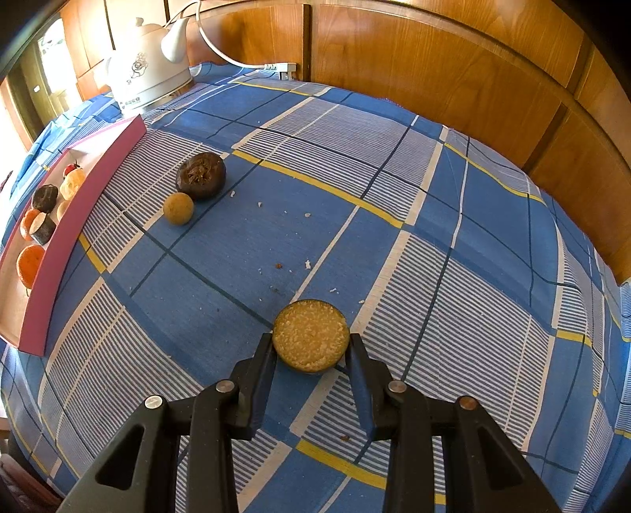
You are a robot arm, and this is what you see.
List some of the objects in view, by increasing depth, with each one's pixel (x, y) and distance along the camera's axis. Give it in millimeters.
- yellow round candy: [309, 335]; 106 mm
- small brown ball: [178, 207]; 146 mm
- dark brown round pastry: [202, 176]; 154 mm
- white power plug: [286, 70]; 282 mm

